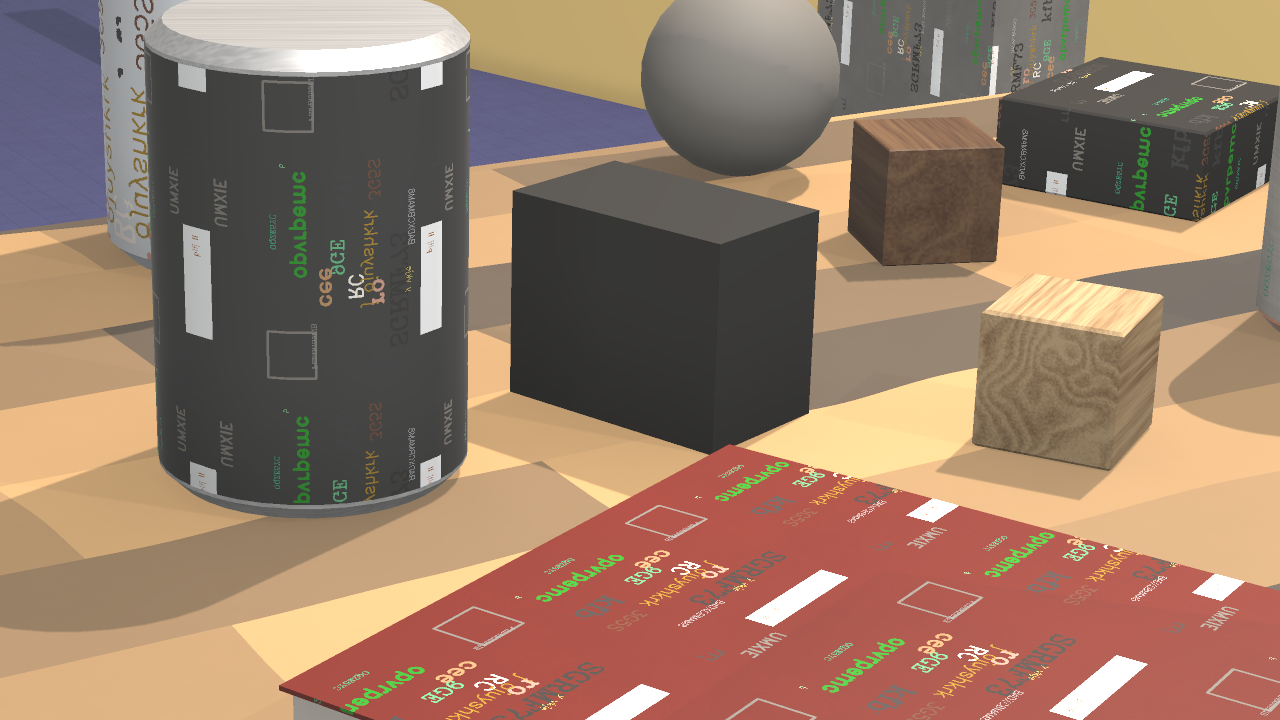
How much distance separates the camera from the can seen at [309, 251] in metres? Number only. 0.592
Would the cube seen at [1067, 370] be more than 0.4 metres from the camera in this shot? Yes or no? yes
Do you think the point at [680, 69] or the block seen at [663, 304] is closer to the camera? block seen at [663, 304]
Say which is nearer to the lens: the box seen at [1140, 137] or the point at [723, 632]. point at [723, 632]
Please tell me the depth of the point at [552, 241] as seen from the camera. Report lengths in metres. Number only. 0.679
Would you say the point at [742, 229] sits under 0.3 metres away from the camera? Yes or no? no
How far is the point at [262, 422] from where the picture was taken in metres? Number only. 0.606
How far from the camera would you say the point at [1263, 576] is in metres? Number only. 0.602
